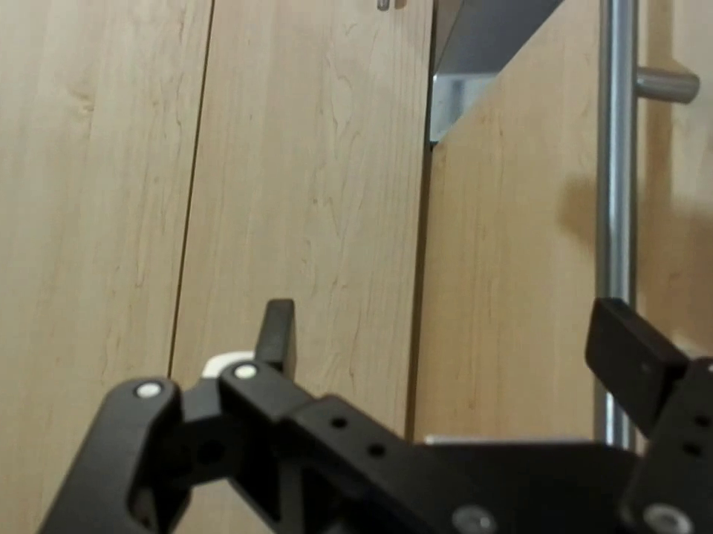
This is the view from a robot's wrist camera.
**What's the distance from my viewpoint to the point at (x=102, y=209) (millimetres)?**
619 mm.

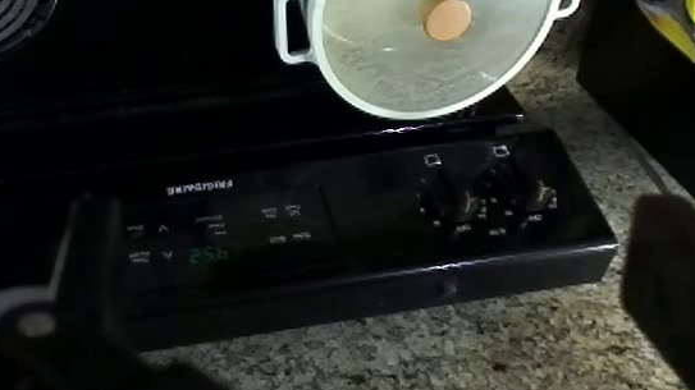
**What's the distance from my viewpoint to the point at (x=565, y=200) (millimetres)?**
994 mm.

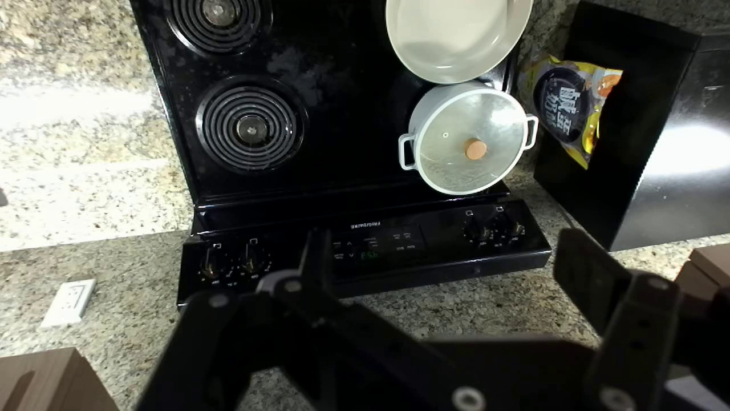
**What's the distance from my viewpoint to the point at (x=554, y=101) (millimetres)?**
881 mm.

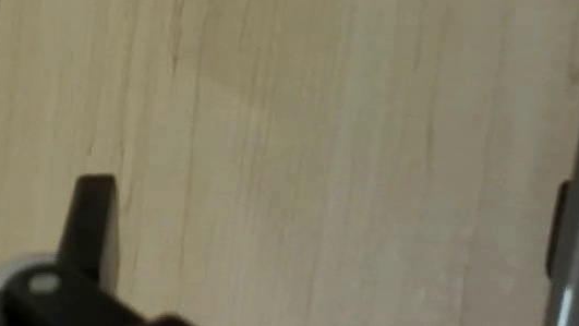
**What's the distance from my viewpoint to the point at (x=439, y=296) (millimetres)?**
197 mm.

